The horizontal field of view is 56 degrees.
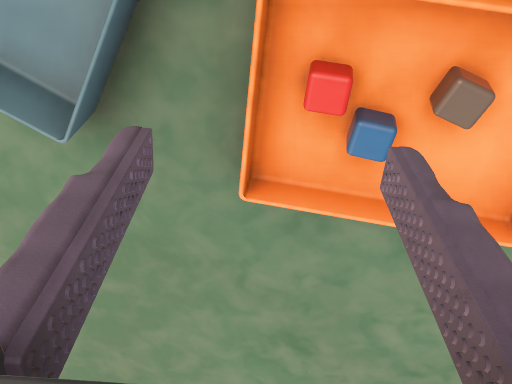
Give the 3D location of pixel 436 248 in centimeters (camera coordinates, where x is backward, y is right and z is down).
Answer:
(-11.7, 4.4, 1.4)

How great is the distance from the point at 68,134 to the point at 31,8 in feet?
0.36

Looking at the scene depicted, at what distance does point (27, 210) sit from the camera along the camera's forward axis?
55.3cm

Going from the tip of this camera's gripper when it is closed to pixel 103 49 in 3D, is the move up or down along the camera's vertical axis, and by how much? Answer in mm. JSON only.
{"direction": "up", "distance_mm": 96}

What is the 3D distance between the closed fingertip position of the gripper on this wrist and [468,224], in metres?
0.07

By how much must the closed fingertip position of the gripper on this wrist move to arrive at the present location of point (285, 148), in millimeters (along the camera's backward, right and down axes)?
(-275, 23, -29)

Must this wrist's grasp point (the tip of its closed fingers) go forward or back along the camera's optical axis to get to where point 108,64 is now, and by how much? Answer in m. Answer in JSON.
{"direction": "forward", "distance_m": 0.235}

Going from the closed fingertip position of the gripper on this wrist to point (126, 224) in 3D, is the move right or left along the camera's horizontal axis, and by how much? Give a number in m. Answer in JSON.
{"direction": "left", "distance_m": 0.042}

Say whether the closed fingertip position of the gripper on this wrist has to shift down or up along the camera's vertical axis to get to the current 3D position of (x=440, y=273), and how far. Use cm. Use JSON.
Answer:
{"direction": "down", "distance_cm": 3.1}

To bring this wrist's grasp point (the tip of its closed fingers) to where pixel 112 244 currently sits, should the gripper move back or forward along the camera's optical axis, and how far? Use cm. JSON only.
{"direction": "back", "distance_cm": 4.4}

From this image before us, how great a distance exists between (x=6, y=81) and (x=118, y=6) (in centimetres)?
15.5

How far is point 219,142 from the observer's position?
45.6 cm

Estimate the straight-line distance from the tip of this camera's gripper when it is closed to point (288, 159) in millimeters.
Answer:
284

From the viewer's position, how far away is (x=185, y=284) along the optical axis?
0.59 metres

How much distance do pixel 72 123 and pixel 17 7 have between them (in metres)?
0.11

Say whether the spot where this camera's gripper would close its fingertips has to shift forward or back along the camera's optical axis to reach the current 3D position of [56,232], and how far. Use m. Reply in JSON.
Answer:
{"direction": "back", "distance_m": 0.063}

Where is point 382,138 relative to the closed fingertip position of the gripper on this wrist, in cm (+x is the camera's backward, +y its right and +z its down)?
(-22.0, 9.8, -3.2)

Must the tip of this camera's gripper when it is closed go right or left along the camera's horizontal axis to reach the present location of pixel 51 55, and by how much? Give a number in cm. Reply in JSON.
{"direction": "left", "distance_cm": 18.7}

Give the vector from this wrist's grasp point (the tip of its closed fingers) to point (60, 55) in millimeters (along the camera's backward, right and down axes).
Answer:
(-255, -178, -109)

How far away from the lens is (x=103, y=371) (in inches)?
29.13
